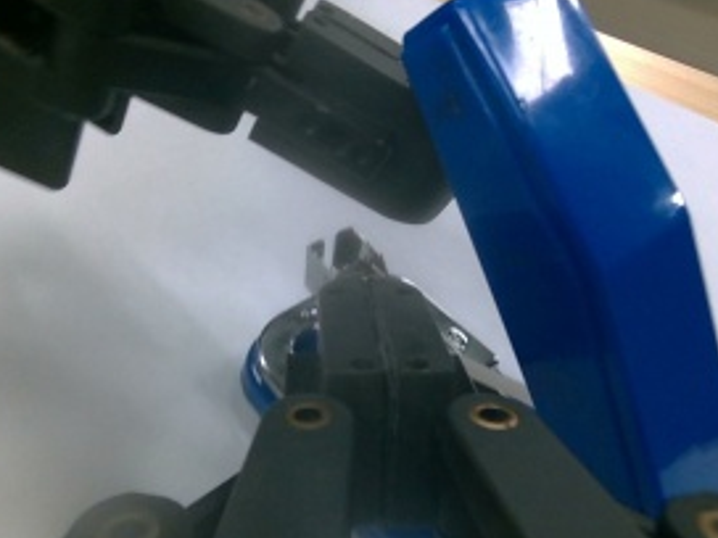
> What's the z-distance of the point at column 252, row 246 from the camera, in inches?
about 7.9 in
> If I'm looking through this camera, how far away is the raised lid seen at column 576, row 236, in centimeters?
about 8.4 cm
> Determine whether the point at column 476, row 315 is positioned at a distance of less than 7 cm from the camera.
no
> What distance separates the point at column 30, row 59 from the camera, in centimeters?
about 7.4 cm
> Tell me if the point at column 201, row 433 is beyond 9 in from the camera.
no
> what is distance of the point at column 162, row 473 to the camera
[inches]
about 5.5 in
